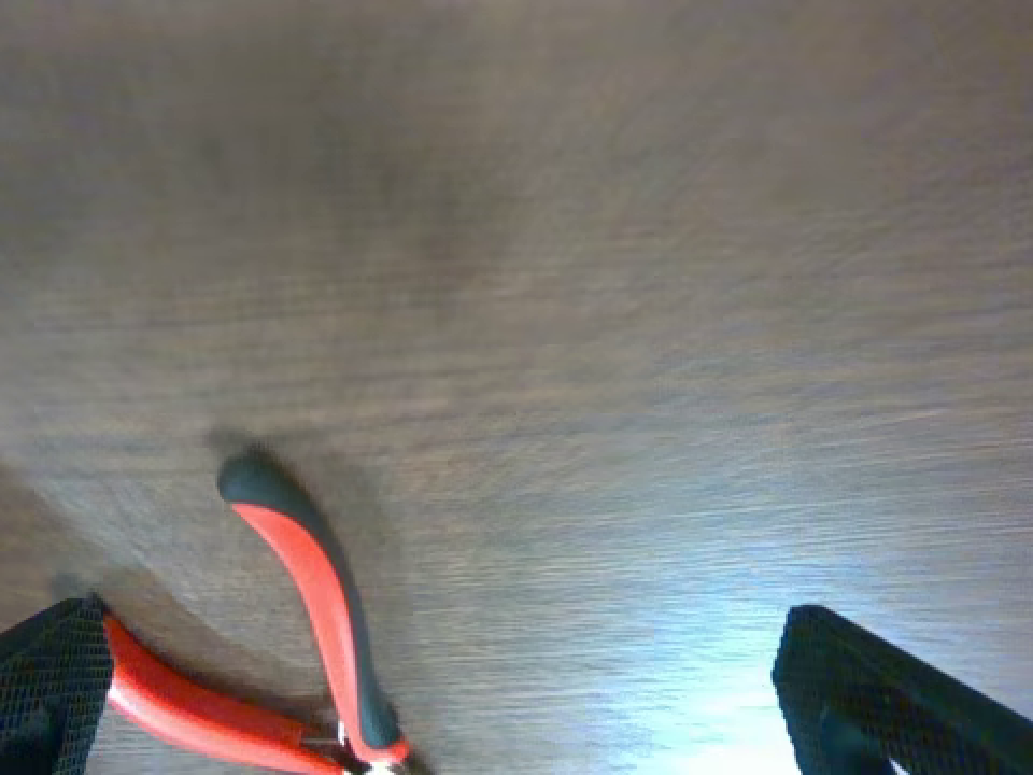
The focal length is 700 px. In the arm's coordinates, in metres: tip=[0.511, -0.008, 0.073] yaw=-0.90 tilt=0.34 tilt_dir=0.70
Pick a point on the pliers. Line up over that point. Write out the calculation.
Pliers: pixel (229, 730)
Where the gripper would land: (445, 499)
Offset right in the picture ≈ -0.052 m
Offset up in the picture ≈ -0.056 m
Picture right, in the arm's axes = (cos(yaw), sin(yaw)) = (cos(-0.90), sin(-0.90)) = (0.622, -0.783)
Picture up, in the arm's axes = (-sin(yaw), cos(yaw)) = (0.783, 0.622)
Move = offset right × picture right + offset up × picture up = -0.052 × (0.622, -0.783) + (-0.056) × (0.783, 0.622) = (-0.076, 0.006) m
Goal = tip + move = (0.511, -0.008) + (-0.076, 0.006) = (0.435, -0.002) m
Length of the move = √((-0.076)² + 0.006²) = 0.076 m
Lined up before moving (within 0.02 m)? 0.076 ≥ 0.02, so no
